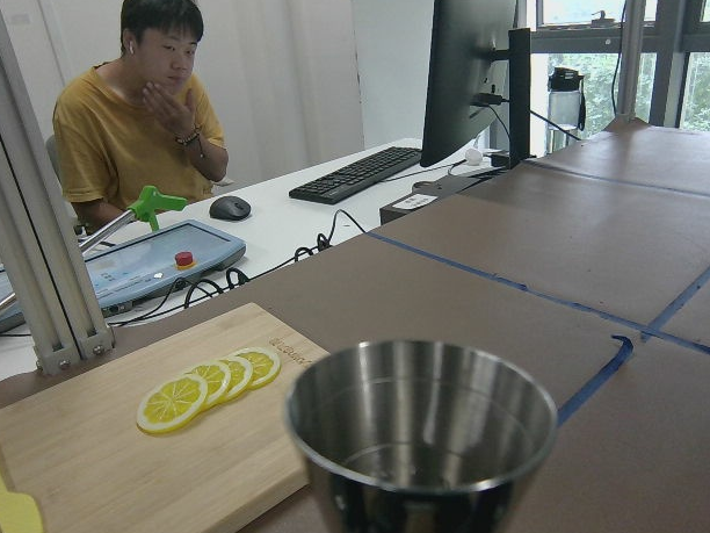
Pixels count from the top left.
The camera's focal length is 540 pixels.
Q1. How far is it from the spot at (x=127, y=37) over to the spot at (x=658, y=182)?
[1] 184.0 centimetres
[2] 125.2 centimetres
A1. 2

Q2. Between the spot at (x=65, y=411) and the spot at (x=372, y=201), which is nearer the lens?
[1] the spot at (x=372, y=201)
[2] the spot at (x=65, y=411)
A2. 2

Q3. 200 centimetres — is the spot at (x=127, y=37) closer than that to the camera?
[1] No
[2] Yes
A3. 2

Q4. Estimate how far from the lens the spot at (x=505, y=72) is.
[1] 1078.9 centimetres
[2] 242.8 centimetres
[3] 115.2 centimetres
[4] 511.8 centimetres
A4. 3

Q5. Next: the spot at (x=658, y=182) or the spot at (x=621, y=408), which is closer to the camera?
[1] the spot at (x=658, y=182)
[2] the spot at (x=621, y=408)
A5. 2

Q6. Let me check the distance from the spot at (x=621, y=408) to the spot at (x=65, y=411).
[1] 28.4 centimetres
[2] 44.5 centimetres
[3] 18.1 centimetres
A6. 2

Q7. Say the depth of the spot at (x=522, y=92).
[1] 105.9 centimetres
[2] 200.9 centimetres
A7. 1

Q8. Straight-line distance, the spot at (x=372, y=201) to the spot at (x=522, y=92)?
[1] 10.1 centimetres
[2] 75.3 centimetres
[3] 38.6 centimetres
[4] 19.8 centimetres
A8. 3

